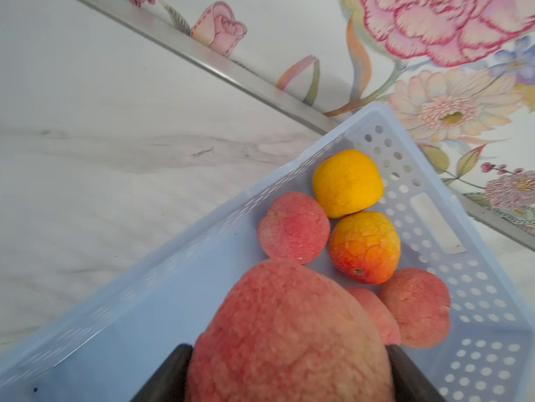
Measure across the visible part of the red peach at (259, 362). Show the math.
Physical span ≈ 5.4 cm
Endpoints: (190, 362), (388, 362)
Span in the image = 388 − 190 = 198 px
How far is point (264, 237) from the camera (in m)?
0.234
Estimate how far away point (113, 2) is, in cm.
29.4
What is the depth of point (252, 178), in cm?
28.2
